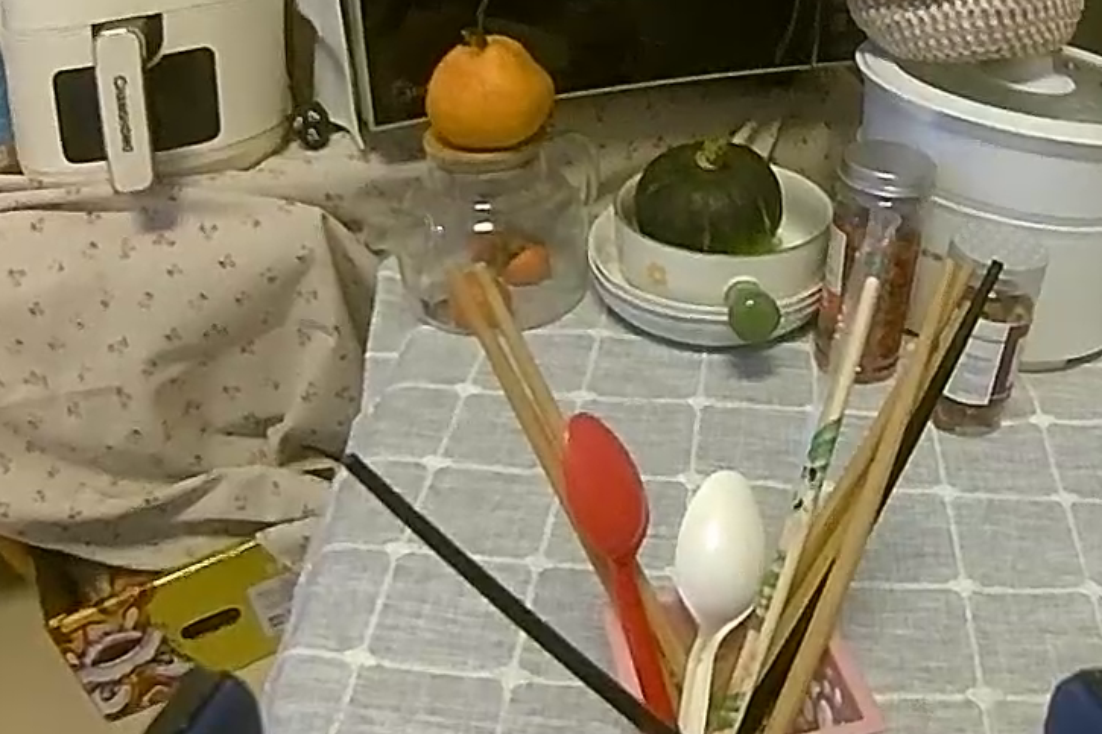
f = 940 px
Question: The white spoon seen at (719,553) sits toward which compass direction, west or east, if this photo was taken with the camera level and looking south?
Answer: west

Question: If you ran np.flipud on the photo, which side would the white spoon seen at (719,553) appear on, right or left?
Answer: right

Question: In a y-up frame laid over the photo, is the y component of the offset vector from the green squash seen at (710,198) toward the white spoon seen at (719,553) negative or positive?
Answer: negative

